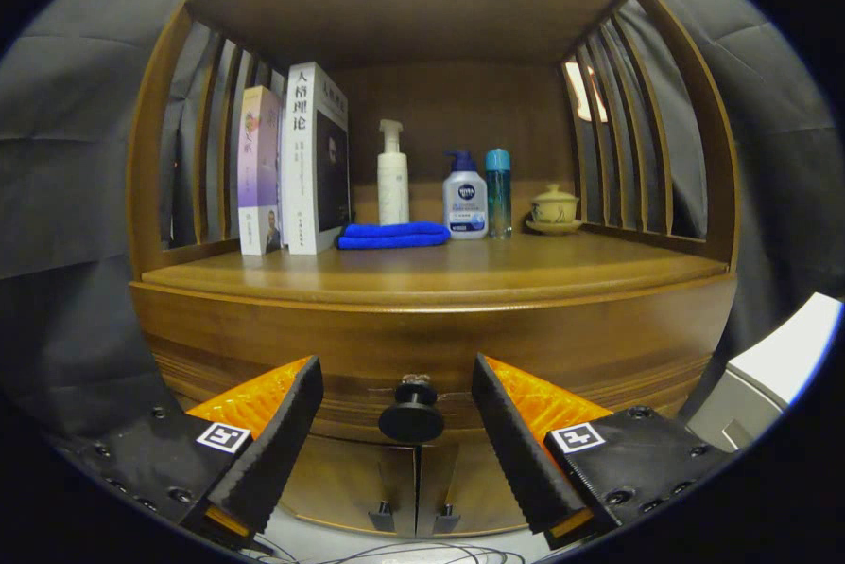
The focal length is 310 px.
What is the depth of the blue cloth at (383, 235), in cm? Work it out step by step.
Real size ≈ 13.2 cm
Edges: (338, 237), (449, 234)
Apparent size = sqrt((449 - 338)^2 + (237 - 234)^2) = 111 px
Depth = focal length * real size / apparent size = 310 * 13.2 / 111 = 36.9 cm
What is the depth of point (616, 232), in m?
0.362
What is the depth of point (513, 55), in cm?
44.6
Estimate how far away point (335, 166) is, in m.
0.409
